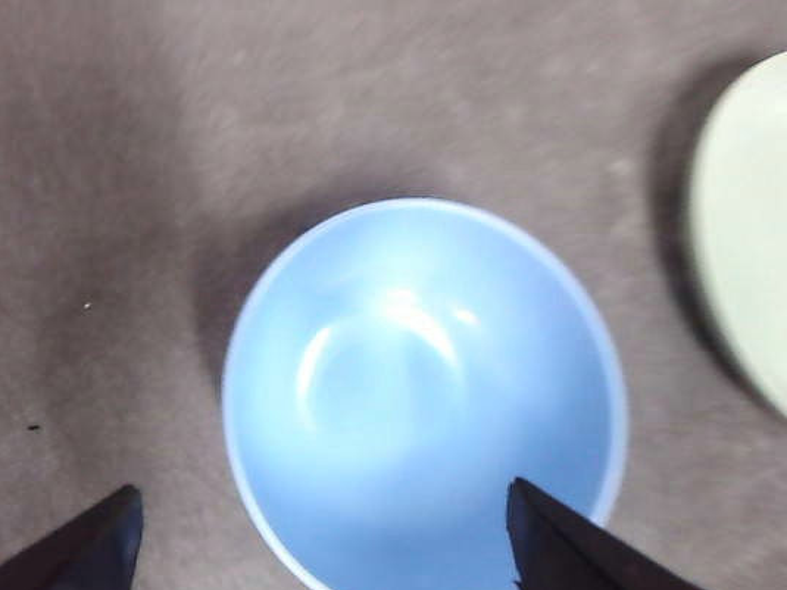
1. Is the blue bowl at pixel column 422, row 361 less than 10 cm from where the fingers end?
No
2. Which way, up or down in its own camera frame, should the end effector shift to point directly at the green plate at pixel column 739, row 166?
Up
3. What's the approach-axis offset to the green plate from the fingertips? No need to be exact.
22 cm
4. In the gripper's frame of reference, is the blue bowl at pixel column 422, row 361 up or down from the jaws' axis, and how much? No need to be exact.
Down by 3 cm
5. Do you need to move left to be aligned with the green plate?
No
